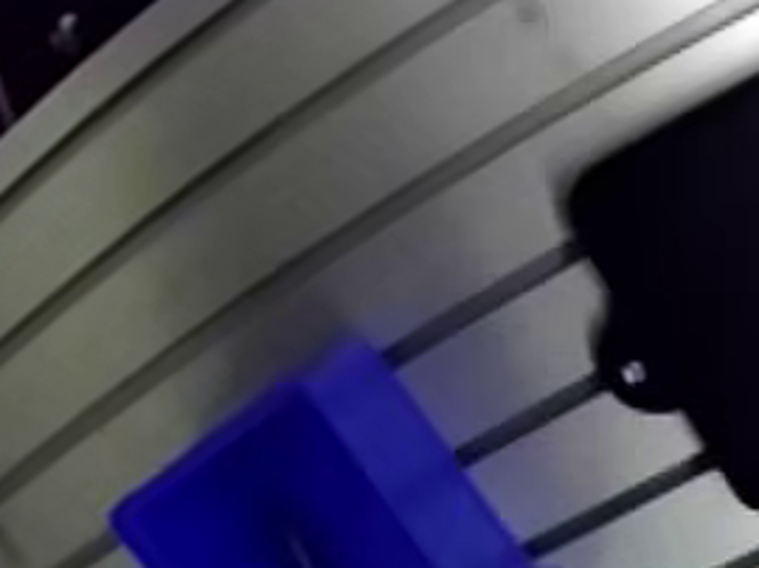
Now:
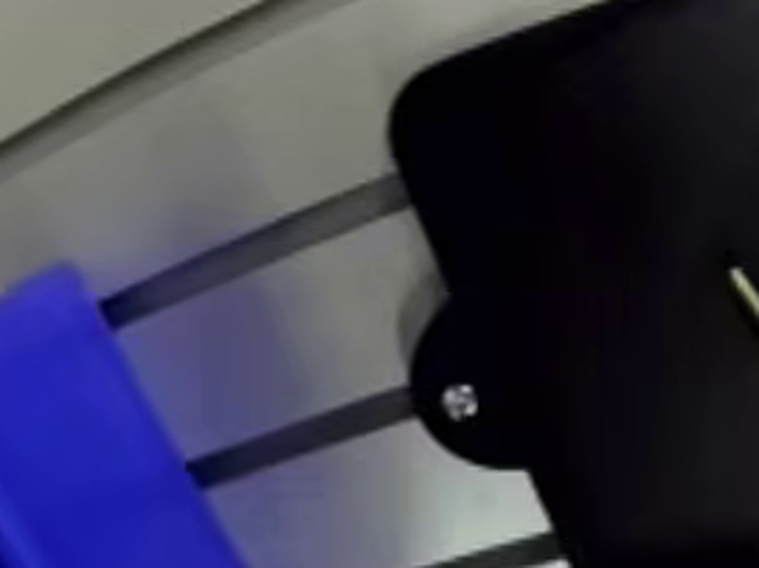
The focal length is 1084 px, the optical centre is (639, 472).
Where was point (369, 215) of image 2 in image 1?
[558, 266]
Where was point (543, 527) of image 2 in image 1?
[698, 447]
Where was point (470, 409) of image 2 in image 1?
[640, 377]
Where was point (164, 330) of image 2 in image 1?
[428, 364]
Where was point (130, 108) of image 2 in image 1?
[387, 224]
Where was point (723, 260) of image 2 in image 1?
out of view
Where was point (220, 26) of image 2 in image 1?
[439, 166]
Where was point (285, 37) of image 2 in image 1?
[486, 167]
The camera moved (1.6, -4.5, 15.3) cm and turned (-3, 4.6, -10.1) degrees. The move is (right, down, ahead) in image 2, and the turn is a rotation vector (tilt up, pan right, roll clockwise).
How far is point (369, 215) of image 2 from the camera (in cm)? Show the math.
Same point in image 1: (558, 266)
Lens distortion: too large to triangulate
Depth by eye ~ 24.7 cm
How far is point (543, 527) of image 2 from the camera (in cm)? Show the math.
Same point in image 1: (698, 447)
Lens distortion: small
With the camera's turn undone = (698, 447) rotated by (3, -4.6, 10.1) degrees = (620, 394)
Disparity in y = 394 - 527 = -133 px
Pixels from centre = 394 - 472 = -78 px
Depth = (focal length * move down - pixels from centre * move ahead) / disparity = (1084 * (-4.5) - (-78) * 15.3) / (-133) = (-4878 - (-1193.4)) / (-133) = -3684.6 / (-133) = 27.7 cm
